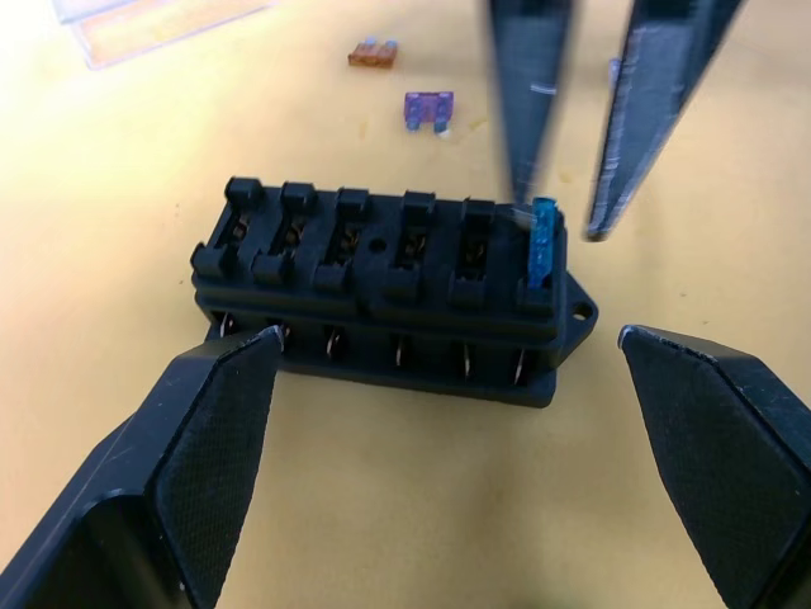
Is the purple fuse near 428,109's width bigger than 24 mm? no
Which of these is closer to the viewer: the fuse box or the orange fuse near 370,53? the fuse box
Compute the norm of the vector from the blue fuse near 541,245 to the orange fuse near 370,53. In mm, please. about 147 mm
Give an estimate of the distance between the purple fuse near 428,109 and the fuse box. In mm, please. about 100 mm
